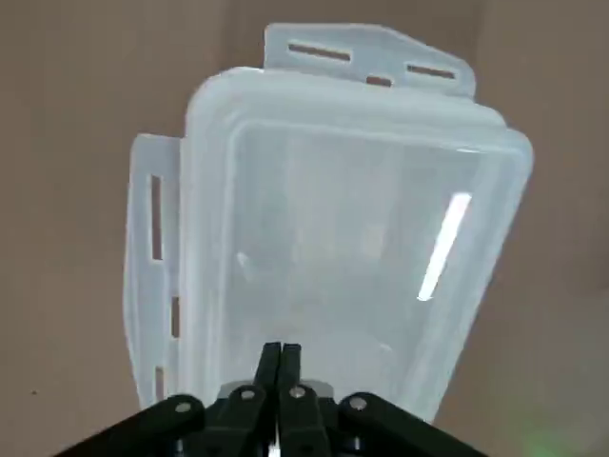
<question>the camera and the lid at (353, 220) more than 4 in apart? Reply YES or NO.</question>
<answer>YES</answer>
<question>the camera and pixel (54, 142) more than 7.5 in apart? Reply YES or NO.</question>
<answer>YES</answer>
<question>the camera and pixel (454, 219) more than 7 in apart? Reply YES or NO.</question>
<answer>YES</answer>
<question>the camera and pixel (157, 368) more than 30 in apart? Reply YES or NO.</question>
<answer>NO</answer>
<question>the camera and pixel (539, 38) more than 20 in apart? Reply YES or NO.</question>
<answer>NO</answer>
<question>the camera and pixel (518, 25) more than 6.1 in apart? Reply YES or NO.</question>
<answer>YES</answer>
